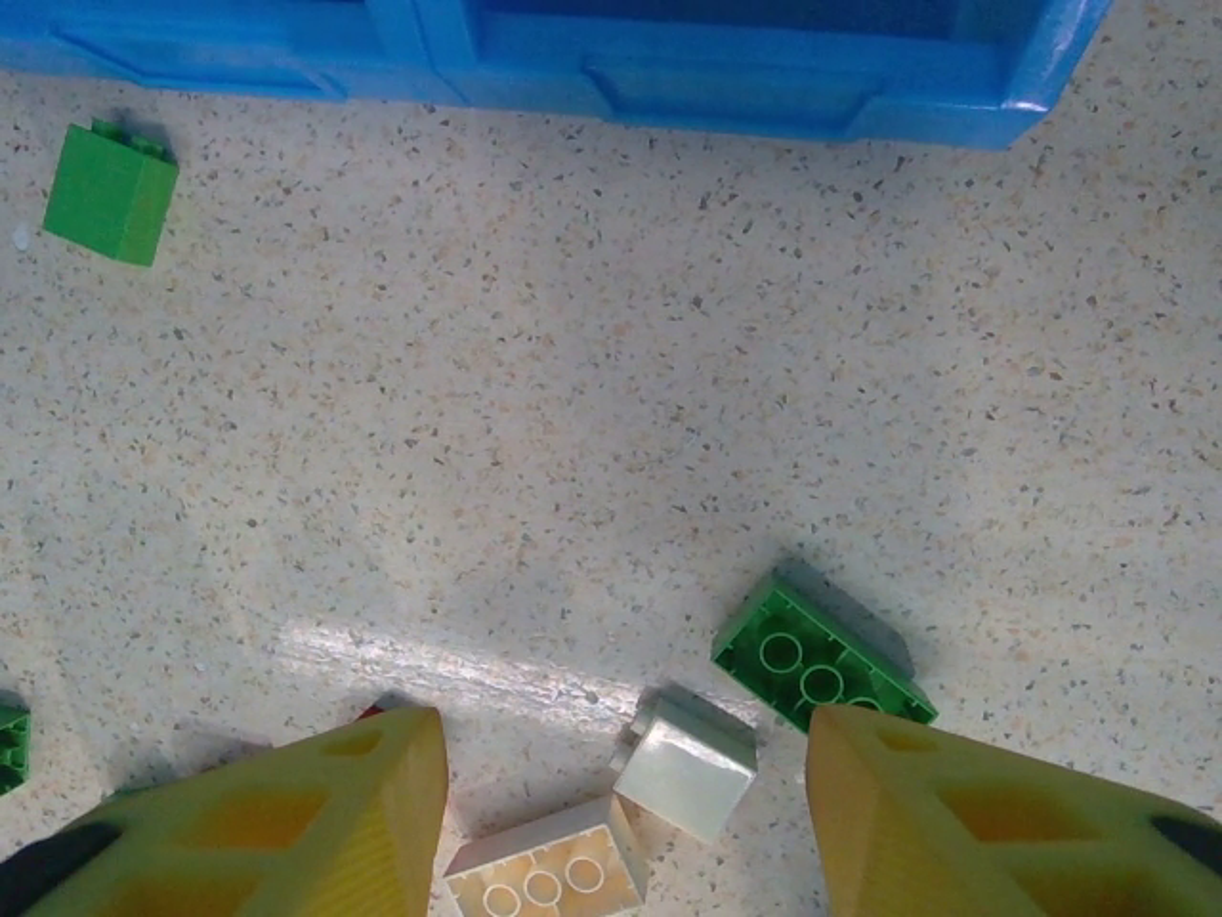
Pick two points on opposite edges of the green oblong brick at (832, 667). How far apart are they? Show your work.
Actual span: about 3.5 cm
Edges: (788, 723), (858, 636)
Apparent span = sqrt((858 - 788)^2 + (723 - 636)^2) = 112 px
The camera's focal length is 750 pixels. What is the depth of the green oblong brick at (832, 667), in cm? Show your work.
Distance from the camera = focal length * actual span / apparent span = 750 * 3.5 / 112 = 23.4 cm
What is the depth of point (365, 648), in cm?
27.6
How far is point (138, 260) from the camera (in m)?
0.265
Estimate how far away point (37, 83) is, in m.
0.269
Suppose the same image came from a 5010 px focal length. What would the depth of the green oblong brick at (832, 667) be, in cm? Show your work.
Distance from the camera = focal length * actual span / apparent span = 5010 * 3.5 / 112 = 156.6 cm
